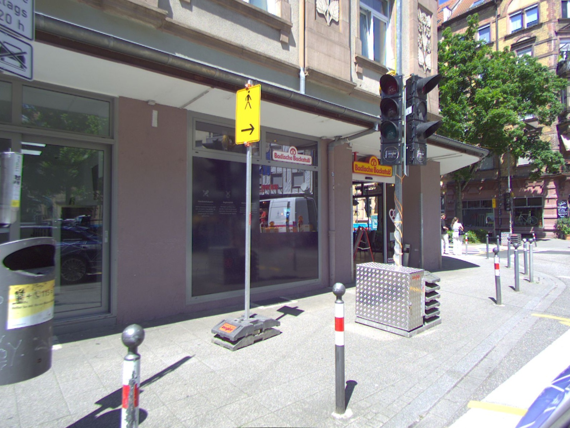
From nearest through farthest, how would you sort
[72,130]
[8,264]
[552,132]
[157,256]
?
[72,130]
[157,256]
[8,264]
[552,132]

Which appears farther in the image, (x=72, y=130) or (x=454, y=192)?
(x=454, y=192)

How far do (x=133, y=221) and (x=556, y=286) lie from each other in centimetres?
868

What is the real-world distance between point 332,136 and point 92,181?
14.0 feet

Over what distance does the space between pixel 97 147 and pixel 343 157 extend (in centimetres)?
474

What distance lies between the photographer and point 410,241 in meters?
9.55

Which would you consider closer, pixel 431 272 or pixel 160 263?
pixel 160 263

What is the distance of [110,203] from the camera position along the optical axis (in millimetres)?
4596

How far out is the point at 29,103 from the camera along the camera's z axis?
4.89 metres

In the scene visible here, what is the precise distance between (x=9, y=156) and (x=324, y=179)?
319 inches

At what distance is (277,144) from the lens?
635 centimetres

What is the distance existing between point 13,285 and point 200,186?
242 inches

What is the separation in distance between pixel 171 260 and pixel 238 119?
2.35 meters

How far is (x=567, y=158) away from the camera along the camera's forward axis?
22.3 meters

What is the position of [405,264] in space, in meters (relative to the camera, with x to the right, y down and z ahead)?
(3.20, 1.29, 9.53)

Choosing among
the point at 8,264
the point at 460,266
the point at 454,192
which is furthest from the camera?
the point at 454,192

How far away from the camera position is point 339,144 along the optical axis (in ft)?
24.5

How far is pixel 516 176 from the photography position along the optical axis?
27.5 meters

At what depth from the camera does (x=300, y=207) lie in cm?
709

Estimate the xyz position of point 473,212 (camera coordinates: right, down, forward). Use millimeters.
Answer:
(15893, -120, 30246)

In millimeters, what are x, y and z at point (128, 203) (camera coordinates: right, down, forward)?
(-2128, -138, 4732)

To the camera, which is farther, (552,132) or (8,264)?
(552,132)

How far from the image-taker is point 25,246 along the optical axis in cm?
799
